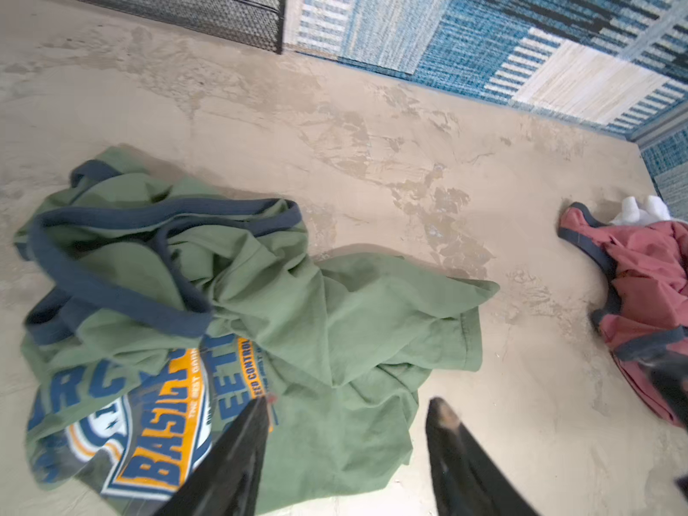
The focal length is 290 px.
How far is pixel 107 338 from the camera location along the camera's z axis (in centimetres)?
18.2

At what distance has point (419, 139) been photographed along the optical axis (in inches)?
17.06

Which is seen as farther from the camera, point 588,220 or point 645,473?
point 588,220

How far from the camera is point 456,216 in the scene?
1.344 ft

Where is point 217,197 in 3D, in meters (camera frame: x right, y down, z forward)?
(-0.123, -0.056, 0.283)

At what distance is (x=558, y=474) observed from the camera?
0.342 metres

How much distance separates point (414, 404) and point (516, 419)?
0.486 ft

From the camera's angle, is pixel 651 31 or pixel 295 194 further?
pixel 651 31

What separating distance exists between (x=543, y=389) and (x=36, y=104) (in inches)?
25.67

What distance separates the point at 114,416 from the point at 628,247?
63.4 cm

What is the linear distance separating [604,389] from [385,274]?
36.5 centimetres

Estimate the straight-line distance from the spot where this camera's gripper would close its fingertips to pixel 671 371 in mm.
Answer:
171

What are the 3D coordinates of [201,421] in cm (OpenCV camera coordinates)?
(-11.4, 12.2, 23.6)

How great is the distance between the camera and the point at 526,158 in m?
0.491

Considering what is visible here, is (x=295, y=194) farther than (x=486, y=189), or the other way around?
(x=486, y=189)

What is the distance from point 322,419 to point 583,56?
65.0 centimetres

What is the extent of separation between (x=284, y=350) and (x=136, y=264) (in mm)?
126

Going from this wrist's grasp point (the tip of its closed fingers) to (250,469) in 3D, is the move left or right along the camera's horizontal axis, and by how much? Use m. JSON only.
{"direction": "left", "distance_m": 0.022}

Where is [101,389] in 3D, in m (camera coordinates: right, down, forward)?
(-0.164, 0.083, 0.200)

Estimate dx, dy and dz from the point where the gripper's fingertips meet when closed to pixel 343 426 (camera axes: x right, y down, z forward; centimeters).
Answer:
(-0.1, 9.5, 17.2)

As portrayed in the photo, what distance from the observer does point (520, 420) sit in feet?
1.143

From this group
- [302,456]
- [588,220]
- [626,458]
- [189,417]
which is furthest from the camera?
[588,220]

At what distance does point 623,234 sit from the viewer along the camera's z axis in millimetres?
428

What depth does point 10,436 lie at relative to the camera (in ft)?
0.738

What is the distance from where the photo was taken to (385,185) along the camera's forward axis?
390 millimetres

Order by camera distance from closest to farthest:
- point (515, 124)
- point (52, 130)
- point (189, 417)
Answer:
point (189, 417), point (52, 130), point (515, 124)

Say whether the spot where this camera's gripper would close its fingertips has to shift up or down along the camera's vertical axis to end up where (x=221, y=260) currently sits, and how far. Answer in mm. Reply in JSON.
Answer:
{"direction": "up", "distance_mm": 46}
